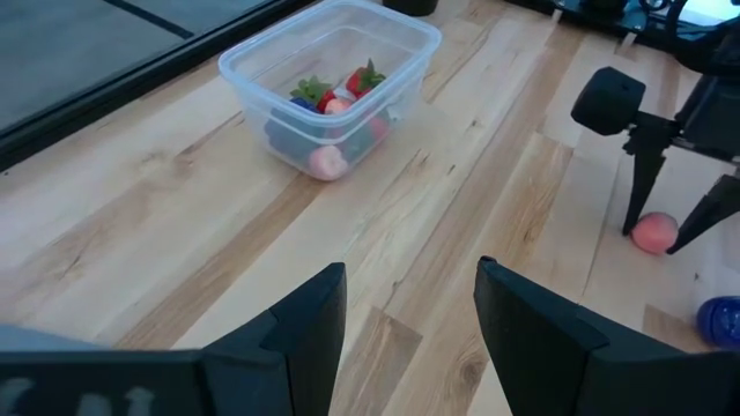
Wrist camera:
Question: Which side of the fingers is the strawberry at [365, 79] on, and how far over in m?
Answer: left 0.019

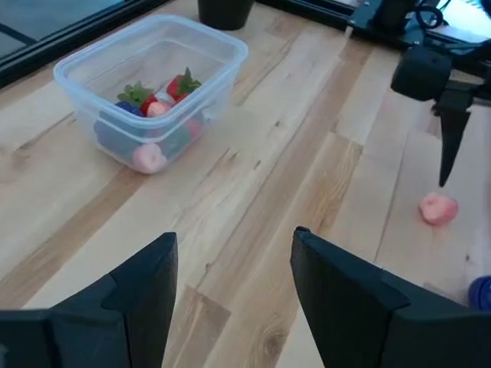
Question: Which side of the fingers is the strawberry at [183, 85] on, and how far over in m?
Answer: left 0.032

